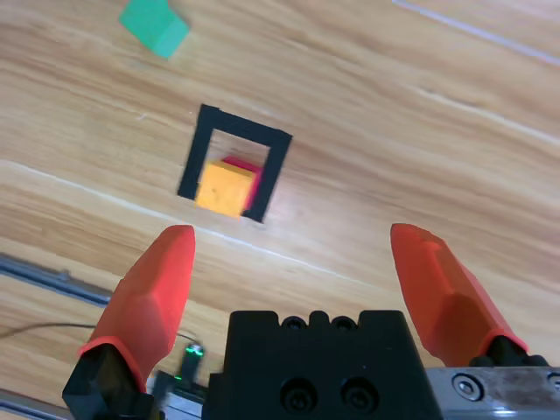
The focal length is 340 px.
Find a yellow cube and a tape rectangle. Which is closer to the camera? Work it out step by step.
Yellow cube: at (225, 187), depth: about 29.9 cm
Tape rectangle: at (195, 153), depth: about 37.1 cm
Depths: 29.9 < 37.1
Closer: yellow cube
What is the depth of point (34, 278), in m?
0.396
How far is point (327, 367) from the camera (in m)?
0.069
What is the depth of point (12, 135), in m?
0.374
